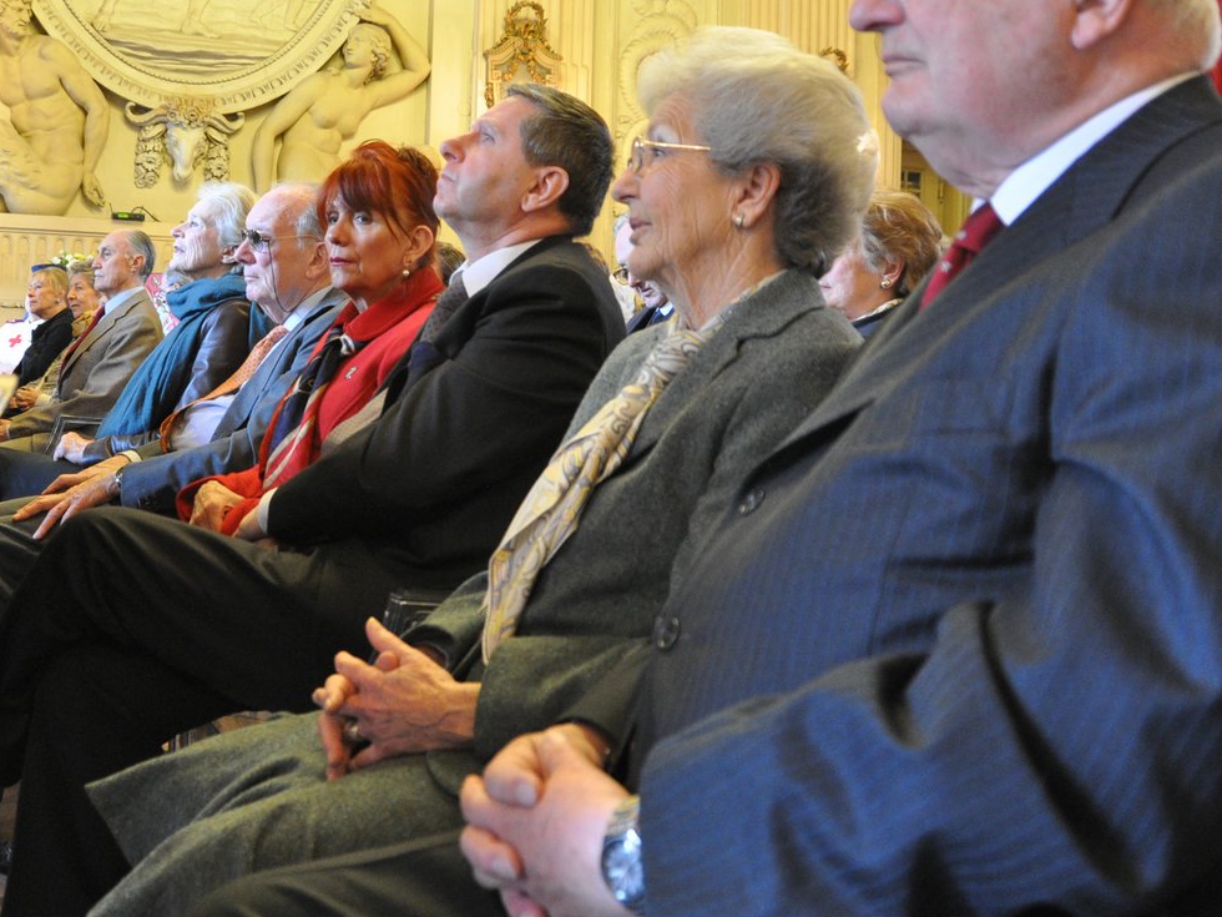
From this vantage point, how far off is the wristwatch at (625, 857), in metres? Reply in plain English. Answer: The depth is 1.44 m.
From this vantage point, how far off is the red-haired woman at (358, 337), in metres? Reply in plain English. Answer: The depth is 2.89 m.
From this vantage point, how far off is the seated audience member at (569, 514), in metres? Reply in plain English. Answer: The depth is 1.90 m.
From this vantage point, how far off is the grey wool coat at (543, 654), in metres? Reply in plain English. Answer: The depth is 1.80 m.
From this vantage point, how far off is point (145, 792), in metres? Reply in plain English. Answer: The depth is 1.98 m.
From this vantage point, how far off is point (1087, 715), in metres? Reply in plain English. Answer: The depth is 1.29 m.
